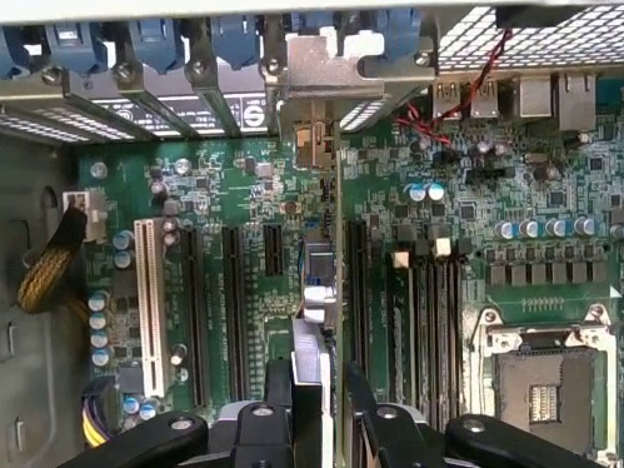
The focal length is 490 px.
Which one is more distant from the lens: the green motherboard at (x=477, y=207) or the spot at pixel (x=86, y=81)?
green motherboard at (x=477, y=207)
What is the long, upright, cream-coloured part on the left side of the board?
An expansion slot
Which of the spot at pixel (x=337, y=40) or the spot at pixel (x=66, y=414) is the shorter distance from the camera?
spot at pixel (x=337, y=40)
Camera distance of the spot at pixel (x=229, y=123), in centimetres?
20.3
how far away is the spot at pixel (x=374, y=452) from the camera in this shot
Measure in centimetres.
9.6
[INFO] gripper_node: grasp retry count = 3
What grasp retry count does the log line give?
The log line gives a grasp retry count of 3.
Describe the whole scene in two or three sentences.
The view looks down into an open computer case with a circuit board full of slots, connectors and small components. A black gripper reaches in from the bottom edge and is around an upright expansion card with a metal bracket at its top. Blue clips line part of the case's upper edge.
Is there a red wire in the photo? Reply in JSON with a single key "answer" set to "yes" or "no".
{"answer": "yes"}
